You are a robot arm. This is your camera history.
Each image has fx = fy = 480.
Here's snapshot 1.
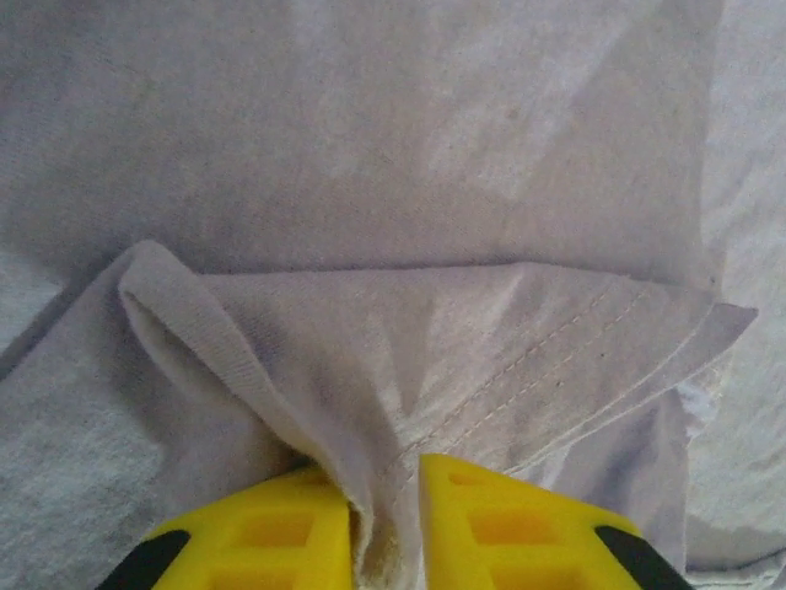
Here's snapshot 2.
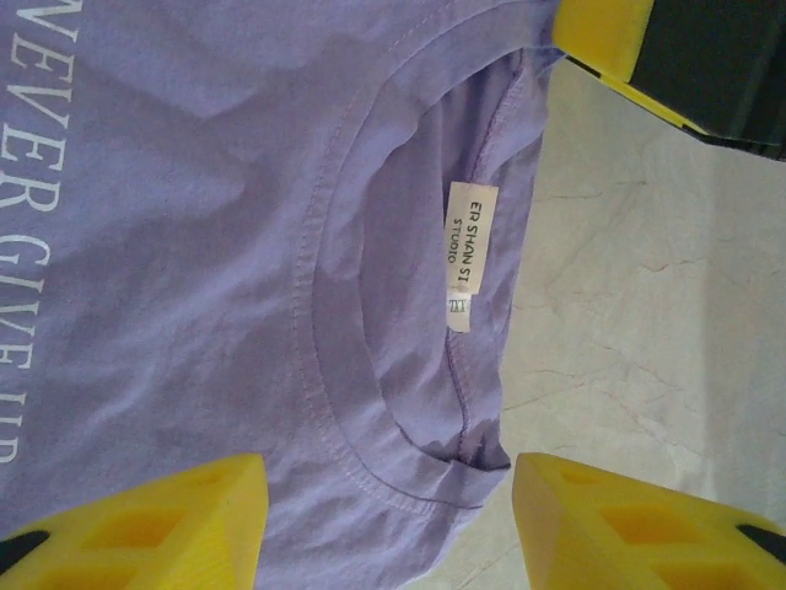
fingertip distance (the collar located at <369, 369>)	3 inches
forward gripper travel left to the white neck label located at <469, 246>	4 inches
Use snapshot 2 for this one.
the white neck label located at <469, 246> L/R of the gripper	right
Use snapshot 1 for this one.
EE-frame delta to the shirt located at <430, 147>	0 inches right; 2 inches up; 1 inch forward
